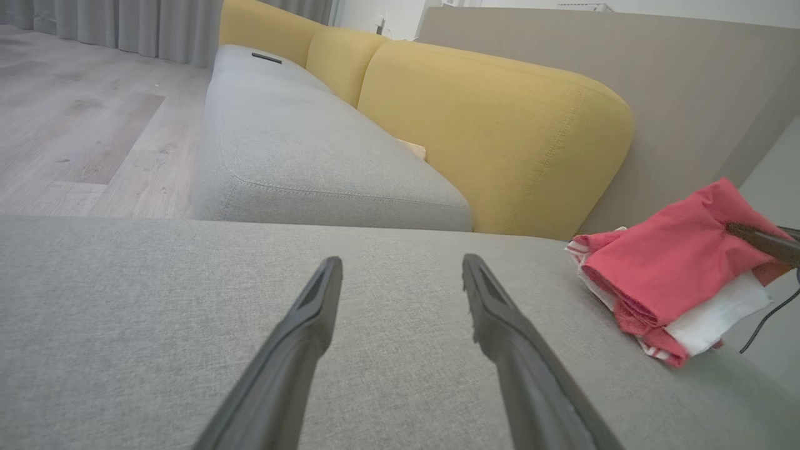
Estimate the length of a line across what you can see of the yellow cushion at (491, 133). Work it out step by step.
Physical span ≈ 44.4 cm
Endpoints: (473, 222), (508, 59)
Span in the image = √((508 - 473)² + (222 - 59)²) = 167 px
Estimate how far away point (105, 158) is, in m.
0.998
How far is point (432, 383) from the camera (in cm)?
19.4
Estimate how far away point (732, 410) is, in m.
0.285
